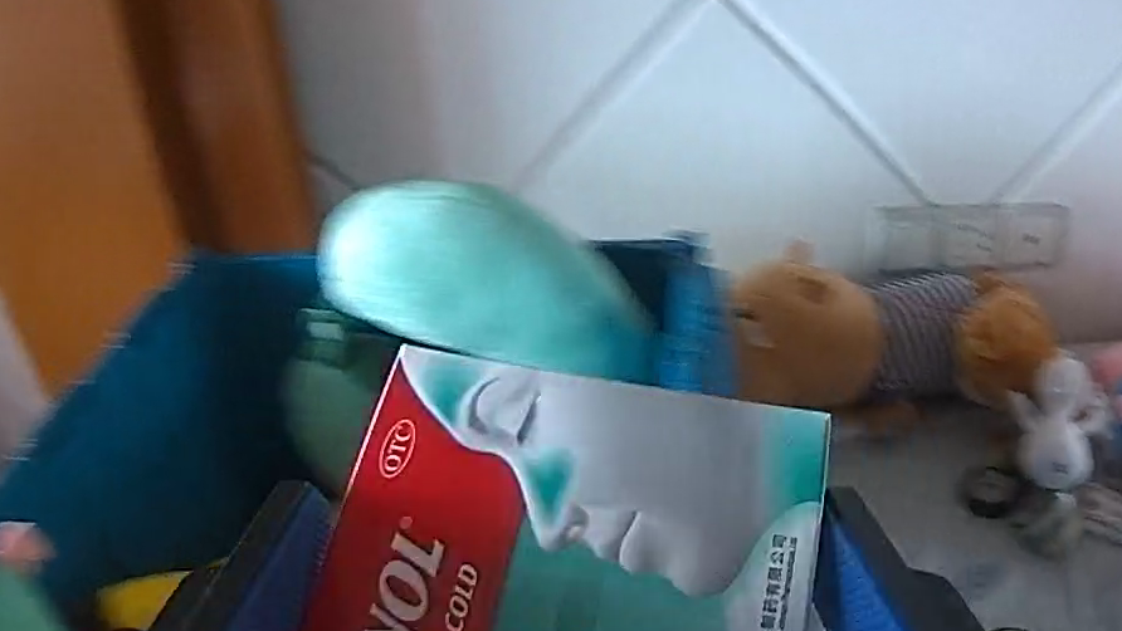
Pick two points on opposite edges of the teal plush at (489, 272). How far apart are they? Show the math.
Actual size: about 20.7 cm
Edge pixels: (320, 241), (636, 299)
Apparent size = sqrt((636 - 320)^2 + (299 - 241)^2) = 321 px
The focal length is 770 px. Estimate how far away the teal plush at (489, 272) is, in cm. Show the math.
Distance from the camera = focal length * actual size / apparent size = 770 * 20.7 / 321 = 49.7 cm
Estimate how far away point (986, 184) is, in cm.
79.4
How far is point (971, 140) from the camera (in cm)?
77.0
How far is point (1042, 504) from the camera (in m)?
0.578
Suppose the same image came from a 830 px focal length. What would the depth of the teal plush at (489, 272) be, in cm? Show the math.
Distance from the camera = focal length * actual size / apparent size = 830 * 20.7 / 321 = 53.5 cm
